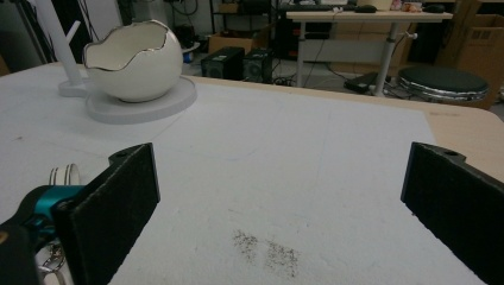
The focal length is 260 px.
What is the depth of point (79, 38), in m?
1.327
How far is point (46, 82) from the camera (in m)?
0.509
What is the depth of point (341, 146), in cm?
29.6
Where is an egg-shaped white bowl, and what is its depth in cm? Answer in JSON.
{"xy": [132, 61], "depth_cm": 32.4}
